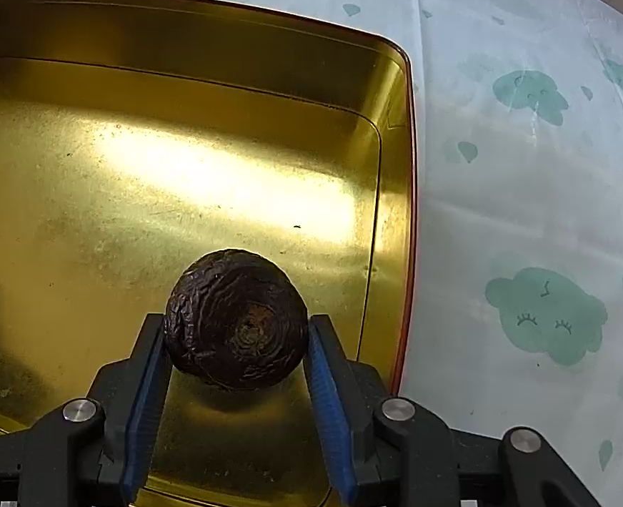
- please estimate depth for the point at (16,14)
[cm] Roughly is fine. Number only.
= 16
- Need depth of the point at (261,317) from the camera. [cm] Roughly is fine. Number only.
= 11
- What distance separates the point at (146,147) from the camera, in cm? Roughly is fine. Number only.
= 18
